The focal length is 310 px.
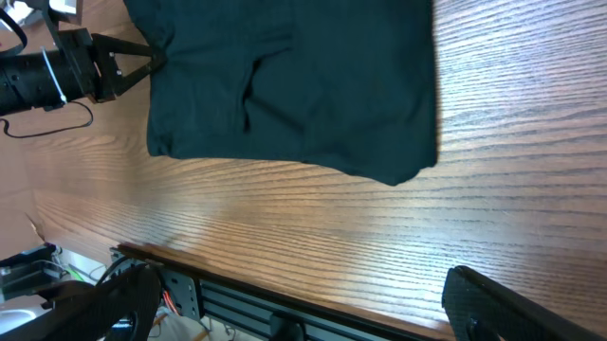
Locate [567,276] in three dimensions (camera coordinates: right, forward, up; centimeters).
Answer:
(19.2, 21.9, -7.7)

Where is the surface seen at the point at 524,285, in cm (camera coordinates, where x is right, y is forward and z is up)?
(17.3, 23.4, -9.0)

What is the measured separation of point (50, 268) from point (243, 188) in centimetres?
77.7

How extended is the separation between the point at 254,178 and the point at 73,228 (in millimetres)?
580

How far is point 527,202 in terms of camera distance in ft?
0.733

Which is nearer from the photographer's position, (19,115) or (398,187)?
(398,187)

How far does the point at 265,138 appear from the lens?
0.332 m

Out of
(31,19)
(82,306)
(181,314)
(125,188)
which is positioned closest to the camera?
(82,306)

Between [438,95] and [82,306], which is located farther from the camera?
[438,95]

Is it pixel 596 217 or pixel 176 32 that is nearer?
pixel 596 217

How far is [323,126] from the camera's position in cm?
28.8

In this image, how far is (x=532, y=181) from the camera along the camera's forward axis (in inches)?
8.65

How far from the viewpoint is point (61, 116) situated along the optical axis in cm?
61.8

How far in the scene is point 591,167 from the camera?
20.1 cm

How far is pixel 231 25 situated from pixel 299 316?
0.324m

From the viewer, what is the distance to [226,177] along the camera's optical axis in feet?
1.277

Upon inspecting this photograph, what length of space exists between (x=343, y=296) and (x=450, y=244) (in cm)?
12.8

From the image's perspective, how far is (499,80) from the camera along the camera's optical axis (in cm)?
22.0

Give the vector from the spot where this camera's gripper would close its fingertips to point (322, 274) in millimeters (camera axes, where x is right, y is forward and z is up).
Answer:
(24, 241, -80)

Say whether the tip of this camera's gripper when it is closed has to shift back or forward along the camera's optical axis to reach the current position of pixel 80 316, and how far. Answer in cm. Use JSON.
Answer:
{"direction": "back", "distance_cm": 3.1}

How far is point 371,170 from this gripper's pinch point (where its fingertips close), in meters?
0.194

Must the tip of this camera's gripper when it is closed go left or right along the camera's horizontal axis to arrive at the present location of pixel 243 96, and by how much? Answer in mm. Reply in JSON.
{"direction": "left", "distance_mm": 62}

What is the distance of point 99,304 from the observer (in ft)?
0.226

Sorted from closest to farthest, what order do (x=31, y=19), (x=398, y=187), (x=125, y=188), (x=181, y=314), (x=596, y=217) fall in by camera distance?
(x=596, y=217) < (x=398, y=187) < (x=181, y=314) < (x=125, y=188) < (x=31, y=19)

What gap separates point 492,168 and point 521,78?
6.6 cm

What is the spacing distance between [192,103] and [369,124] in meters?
0.221

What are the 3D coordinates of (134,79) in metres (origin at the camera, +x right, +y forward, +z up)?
(-0.199, 0.364, 0.107)
